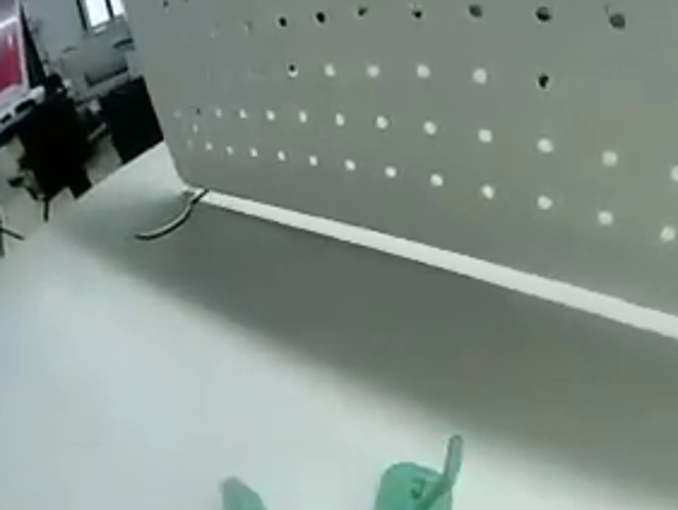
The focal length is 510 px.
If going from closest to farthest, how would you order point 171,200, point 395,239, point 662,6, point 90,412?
1. point 662,6
2. point 90,412
3. point 395,239
4. point 171,200

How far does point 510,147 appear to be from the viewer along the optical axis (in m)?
0.189

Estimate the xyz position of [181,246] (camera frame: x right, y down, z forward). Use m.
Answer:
(-0.108, -0.008, 0.338)

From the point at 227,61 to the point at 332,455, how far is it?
21.6cm

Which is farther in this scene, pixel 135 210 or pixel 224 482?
pixel 135 210

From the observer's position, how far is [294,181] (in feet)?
0.974

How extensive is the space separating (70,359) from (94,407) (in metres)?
0.053

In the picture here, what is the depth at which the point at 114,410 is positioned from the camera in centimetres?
22.8

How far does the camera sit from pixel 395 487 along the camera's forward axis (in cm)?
16.0

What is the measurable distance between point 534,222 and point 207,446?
0.545 ft

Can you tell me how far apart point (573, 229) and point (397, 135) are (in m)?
0.088

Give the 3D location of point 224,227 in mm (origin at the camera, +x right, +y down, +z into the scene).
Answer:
(-79, -20, 343)

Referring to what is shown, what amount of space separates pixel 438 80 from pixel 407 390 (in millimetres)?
125

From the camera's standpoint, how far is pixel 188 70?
0.302 meters

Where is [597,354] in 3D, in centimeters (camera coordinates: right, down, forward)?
(10.4, 4.0, 18.5)

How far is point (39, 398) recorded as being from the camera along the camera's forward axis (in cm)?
25.1

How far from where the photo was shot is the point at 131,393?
0.235m

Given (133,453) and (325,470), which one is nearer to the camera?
(325,470)

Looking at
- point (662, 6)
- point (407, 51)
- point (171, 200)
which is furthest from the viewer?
point (171, 200)

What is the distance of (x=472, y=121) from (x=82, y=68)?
4390mm

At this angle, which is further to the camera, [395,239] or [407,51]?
[395,239]

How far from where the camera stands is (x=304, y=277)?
0.899ft

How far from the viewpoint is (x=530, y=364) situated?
0.191m
